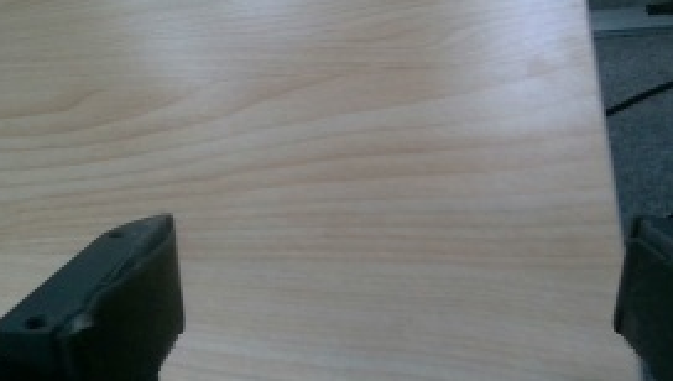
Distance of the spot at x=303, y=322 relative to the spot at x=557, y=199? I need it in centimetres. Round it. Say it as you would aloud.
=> eight centimetres
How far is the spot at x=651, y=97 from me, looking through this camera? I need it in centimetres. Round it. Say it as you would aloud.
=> one hundred nineteen centimetres
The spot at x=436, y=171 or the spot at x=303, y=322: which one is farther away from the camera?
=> the spot at x=436, y=171
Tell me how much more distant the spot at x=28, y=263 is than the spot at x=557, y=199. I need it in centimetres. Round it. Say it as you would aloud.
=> three centimetres
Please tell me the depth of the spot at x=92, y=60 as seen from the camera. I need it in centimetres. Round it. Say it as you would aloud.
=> twenty-six centimetres
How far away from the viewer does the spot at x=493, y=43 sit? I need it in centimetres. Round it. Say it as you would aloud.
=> twenty centimetres
